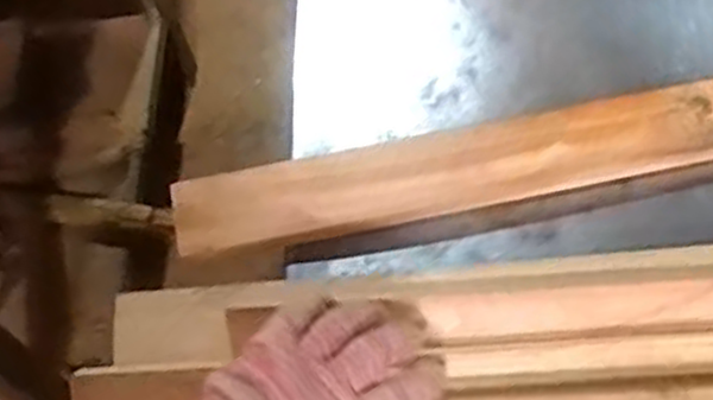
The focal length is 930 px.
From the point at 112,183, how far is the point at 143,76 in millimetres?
180

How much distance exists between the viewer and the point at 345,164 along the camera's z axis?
74.4 cm

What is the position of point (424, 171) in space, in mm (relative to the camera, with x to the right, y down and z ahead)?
(54, -23, 730)

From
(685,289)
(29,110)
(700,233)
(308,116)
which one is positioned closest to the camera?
(685,289)

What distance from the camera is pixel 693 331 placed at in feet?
2.011

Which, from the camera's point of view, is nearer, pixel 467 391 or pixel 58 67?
pixel 467 391

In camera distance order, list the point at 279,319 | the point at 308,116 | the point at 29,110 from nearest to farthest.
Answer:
the point at 279,319 → the point at 308,116 → the point at 29,110

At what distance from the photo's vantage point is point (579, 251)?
710 mm

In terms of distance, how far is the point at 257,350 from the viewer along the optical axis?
55.6 cm

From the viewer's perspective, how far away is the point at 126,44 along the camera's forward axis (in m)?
1.500

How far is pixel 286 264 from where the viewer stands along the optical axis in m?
0.733

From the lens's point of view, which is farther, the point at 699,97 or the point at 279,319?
the point at 699,97

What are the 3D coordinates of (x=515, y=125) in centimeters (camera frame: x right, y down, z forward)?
(12.8, -6.1, 74.5)

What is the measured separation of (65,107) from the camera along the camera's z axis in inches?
58.94

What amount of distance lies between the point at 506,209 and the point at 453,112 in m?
0.111

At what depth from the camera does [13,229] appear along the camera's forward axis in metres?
1.465

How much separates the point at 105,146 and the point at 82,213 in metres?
0.117

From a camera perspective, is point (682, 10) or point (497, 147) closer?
point (497, 147)

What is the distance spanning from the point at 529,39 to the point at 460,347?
12.79 inches

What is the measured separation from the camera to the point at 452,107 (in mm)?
798

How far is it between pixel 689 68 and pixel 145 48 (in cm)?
94.9

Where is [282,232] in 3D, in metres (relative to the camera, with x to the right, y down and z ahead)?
(-0.058, 0.025, 0.728)

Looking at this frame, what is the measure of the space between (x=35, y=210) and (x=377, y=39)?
83.2 centimetres
